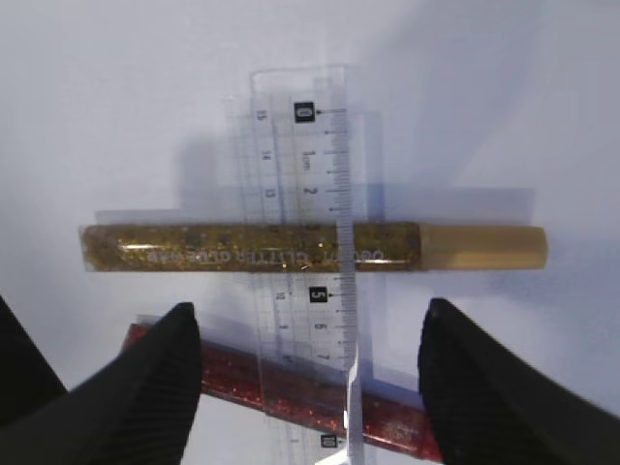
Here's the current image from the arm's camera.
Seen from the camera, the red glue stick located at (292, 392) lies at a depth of 5.8 inches.
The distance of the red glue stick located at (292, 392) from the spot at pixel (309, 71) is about 3.7 inches.
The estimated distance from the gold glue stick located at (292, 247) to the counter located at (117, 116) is 2.5 inches.
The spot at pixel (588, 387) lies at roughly 5.8 inches from the camera.
